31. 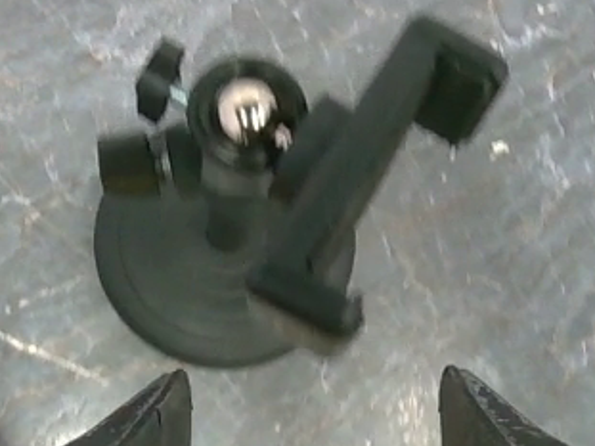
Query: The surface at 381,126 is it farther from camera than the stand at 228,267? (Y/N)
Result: N.
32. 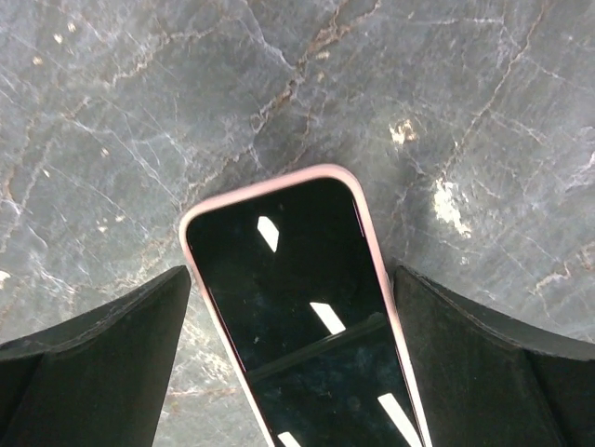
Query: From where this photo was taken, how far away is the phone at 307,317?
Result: 6.0 inches.
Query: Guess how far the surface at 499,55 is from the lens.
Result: 4.9 inches.
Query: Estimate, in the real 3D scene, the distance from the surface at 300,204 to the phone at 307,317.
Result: 1.9 inches.
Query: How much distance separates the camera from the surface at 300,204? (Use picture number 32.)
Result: 5.5 inches.
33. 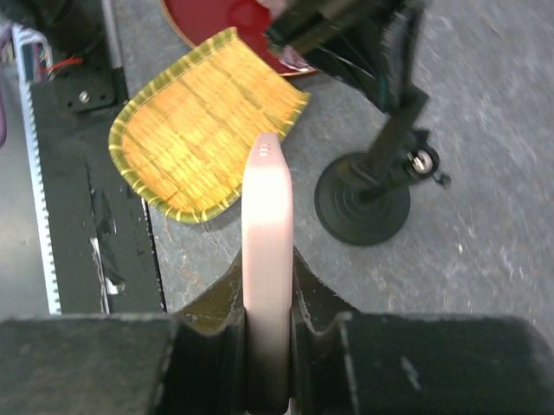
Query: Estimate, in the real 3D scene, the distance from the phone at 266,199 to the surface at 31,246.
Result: 16.8 inches.
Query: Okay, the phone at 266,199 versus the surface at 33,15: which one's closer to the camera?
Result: The phone at 266,199.
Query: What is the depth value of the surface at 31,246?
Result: 15.5 inches.
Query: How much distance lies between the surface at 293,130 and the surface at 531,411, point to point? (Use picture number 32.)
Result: 4.4 inches.
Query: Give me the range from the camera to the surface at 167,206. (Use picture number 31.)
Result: 12.6 inches.
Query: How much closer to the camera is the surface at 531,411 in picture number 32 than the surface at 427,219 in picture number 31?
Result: 11.2 inches.
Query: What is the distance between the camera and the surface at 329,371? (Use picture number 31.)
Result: 13.0 inches.
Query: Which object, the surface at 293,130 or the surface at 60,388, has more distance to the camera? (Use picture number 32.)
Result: The surface at 293,130.
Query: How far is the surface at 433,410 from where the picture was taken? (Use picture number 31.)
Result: 13.1 inches.
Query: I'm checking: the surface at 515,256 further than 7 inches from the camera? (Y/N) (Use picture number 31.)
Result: Y.
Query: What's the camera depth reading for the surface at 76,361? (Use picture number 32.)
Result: 2.9 inches.
